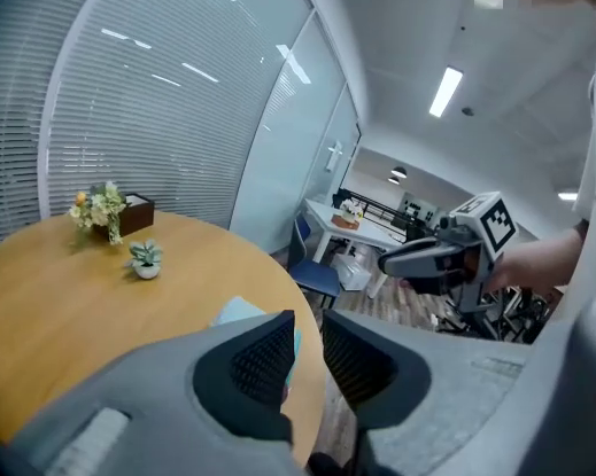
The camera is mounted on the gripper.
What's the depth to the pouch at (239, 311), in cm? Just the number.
34.0
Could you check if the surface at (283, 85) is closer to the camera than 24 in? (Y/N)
N
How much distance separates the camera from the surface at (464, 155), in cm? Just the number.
299.6
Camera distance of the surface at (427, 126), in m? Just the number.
3.159
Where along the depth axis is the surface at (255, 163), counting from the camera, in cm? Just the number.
128.5
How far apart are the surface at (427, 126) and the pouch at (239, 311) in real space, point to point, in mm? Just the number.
5285
